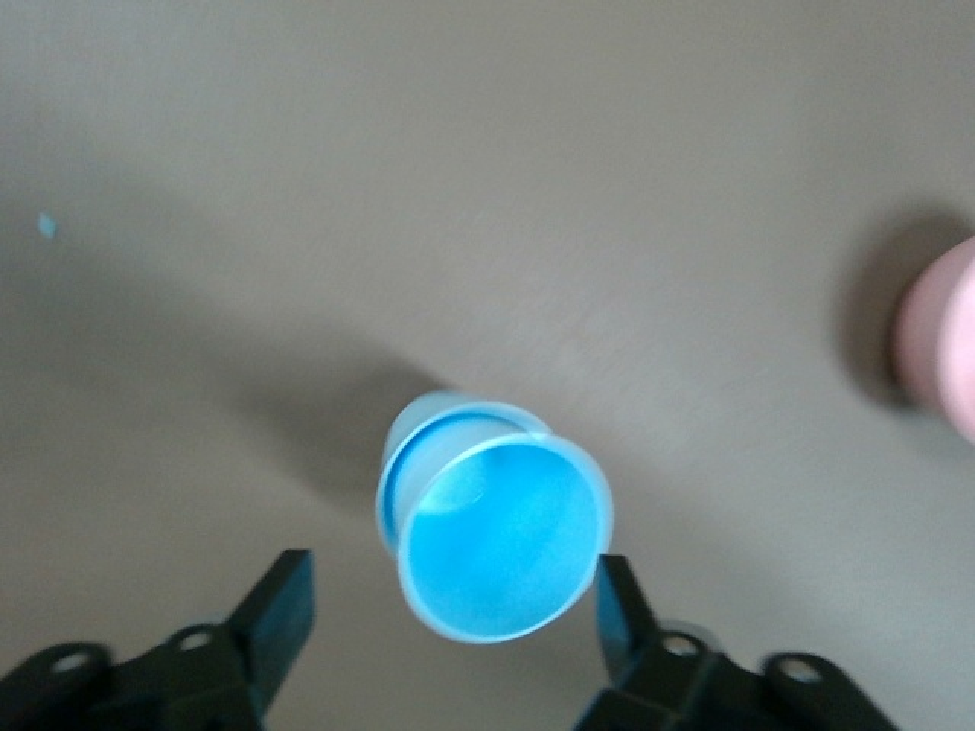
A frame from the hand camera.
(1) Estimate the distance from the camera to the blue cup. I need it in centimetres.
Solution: about 28.3 cm
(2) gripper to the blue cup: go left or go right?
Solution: right
